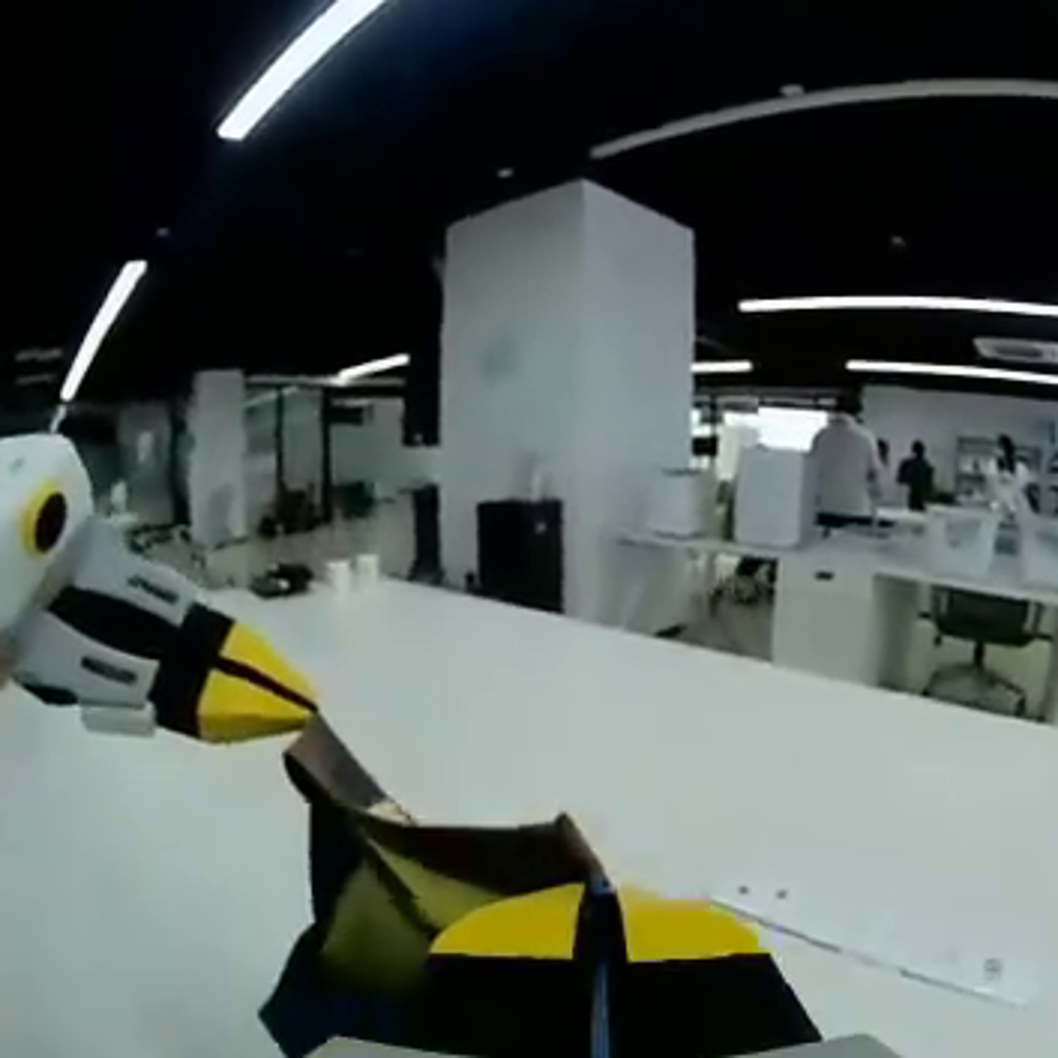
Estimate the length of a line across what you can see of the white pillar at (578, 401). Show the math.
Physical size ~ 138.3 cm
Edges: (443, 398), (688, 405)
Size in pixels = sqrt((688 - 443)**2 + (405 - 398)**2) = 245 px
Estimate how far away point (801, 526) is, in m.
2.47
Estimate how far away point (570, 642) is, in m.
1.19
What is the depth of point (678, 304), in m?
3.33
